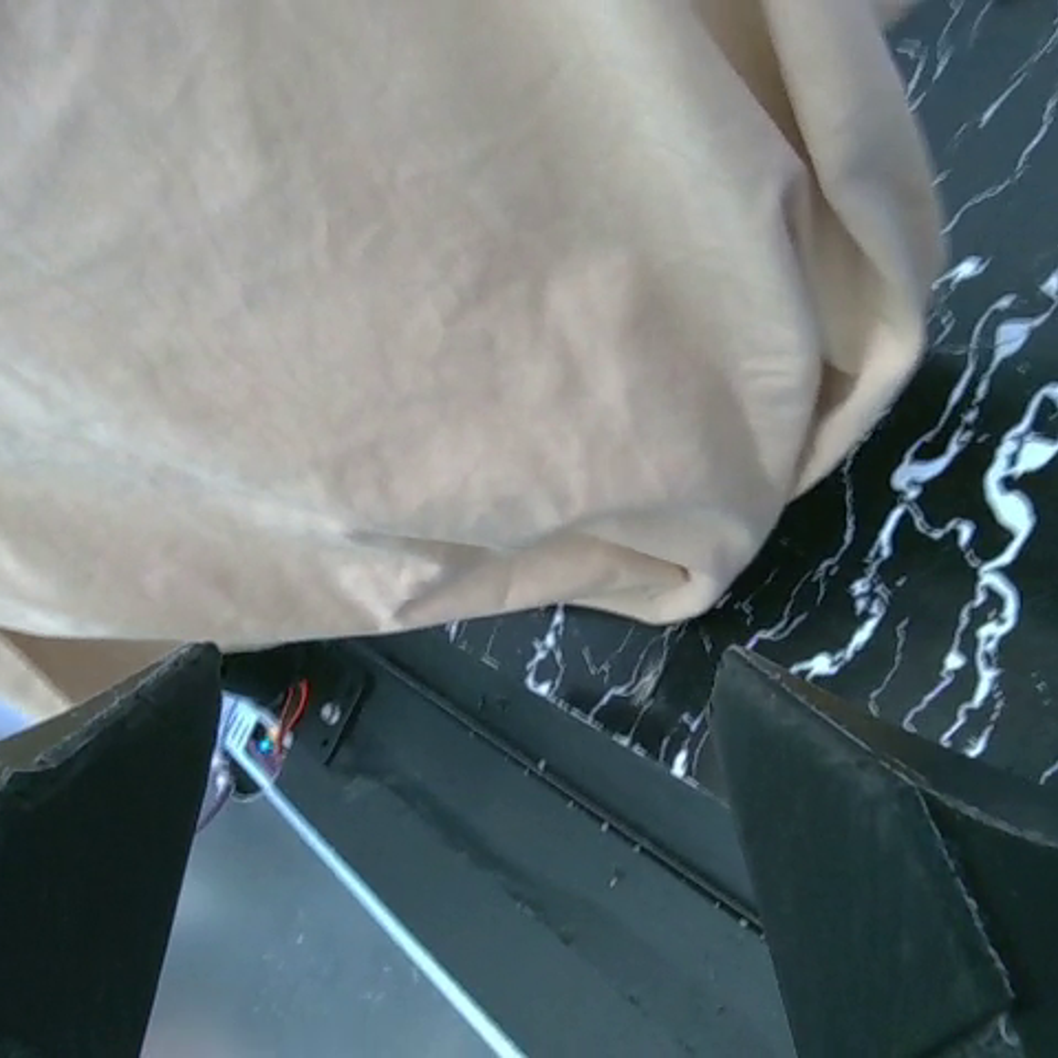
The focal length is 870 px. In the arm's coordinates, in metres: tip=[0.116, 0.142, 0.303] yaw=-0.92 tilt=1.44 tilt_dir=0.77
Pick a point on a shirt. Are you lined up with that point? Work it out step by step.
Shirt: pixel (305, 309)
Where the gripper would land if lowered straight down: (944, 863)
Error right in the image ≈ -0.031 m
Error up in the image ≈ 0.088 m
Image right, in the arm's axes = (cos(yaw), sin(yaw)) = (cos(-0.92), sin(-0.92)) = (0.606, -0.796)
Image up, in the arm's axes = (-sin(yaw), cos(yaw)) = (0.796, 0.606)
Move = error right × image right + error up × image up = -0.031 × (0.606, -0.796) + 0.088 × (0.796, 0.606) = (0.051, 0.078) m
Goal = tip + move = (0.116, 0.142) + (0.051, 0.078) = (0.167, 0.220) m
Length of the move = √(0.051² + 0.078²) = 0.093 m
Lined up (within 0.02 m)? 0.093 ≥ 0.02, so no
